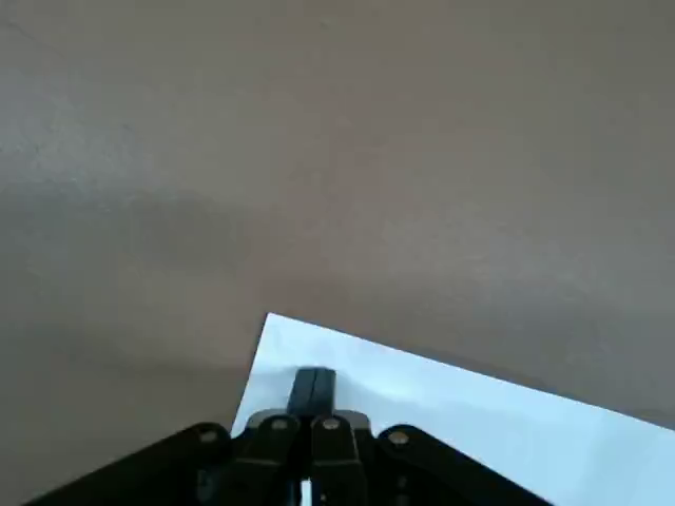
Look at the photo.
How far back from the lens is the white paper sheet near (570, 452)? 16.9 centimetres
